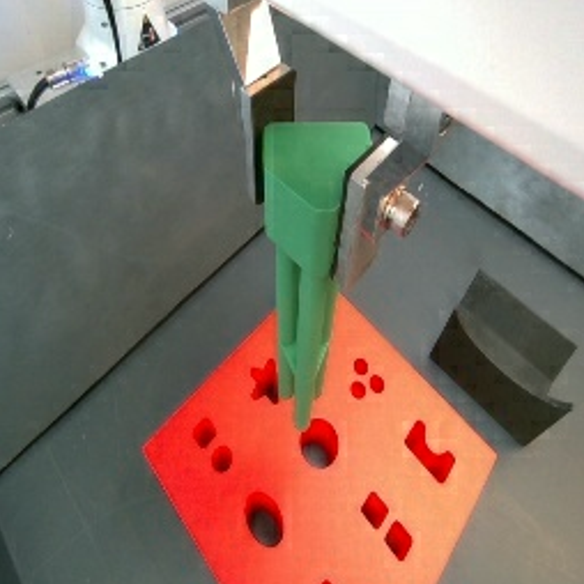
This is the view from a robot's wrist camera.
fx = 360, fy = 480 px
**dist the spot at column 479, row 364 to the red block at pixel column 251, row 458?
(A) 0.9 inches
(B) 2.0 inches
(C) 4.4 inches
(D) 9.8 inches**
D

**Distance, the spot at column 385, row 403 to the spot at column 233, row 306?
(A) 14.7 inches
(B) 8.0 inches**
B

**Which of the two, the spot at column 410, row 159 or the red block at pixel column 251, row 458, is further from the camera?
(A) the spot at column 410, row 159
(B) the red block at pixel column 251, row 458**
B

**Check if the spot at column 479, row 364 is closer to camera than the spot at column 171, row 546.
(A) No
(B) Yes**
A

**Determine the distance from the spot at column 295, row 543 to the spot at column 109, row 148.
(A) 11.5 inches
(B) 21.0 inches
(C) 6.3 inches
(D) 3.5 inches**
A

